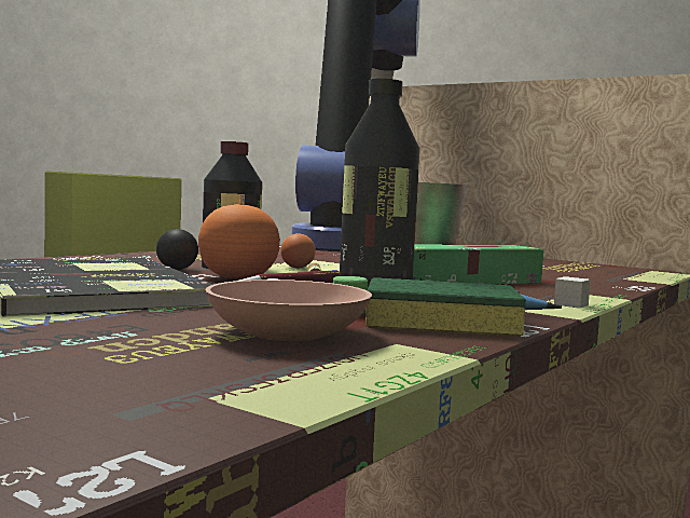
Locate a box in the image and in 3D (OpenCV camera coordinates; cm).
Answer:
(478, 263), at (14.0, 0.5, 73.4)

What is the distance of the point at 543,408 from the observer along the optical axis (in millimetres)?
1122

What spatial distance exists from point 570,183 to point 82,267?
29.12 inches

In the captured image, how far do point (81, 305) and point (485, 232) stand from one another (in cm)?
79.4

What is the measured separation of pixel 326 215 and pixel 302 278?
0.429 metres

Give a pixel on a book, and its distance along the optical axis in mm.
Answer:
(86,285), 534 mm

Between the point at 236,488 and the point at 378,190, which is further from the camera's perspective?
the point at 378,190

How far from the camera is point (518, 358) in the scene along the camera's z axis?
1.470 feet

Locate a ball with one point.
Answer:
(177, 248)

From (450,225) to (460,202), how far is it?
0.030 meters

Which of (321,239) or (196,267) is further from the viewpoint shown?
(321,239)

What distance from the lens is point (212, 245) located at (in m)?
0.667

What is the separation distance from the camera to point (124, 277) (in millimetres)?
583

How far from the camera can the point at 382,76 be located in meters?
1.306

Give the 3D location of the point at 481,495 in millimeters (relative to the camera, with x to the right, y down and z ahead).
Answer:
(234, 406, 1197)

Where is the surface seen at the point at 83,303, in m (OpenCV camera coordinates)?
(-0.180, 0.031, 0.496)

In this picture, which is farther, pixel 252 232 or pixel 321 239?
pixel 321 239

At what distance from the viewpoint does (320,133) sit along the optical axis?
42.98 inches

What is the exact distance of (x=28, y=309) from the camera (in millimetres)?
479

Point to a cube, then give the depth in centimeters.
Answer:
[571, 291], 61.5 centimeters

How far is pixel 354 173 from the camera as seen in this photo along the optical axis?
615mm
